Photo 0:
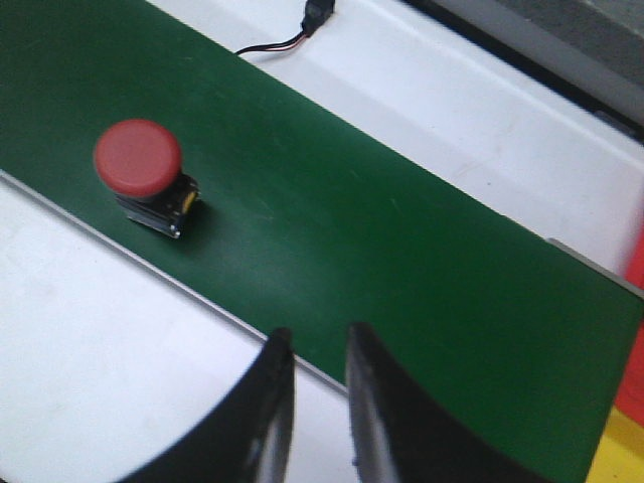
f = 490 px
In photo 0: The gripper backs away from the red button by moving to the right.
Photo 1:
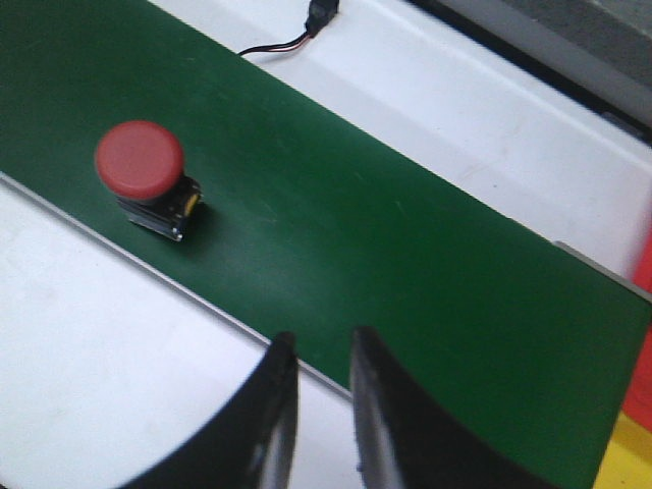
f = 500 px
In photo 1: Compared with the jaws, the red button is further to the left in the image.
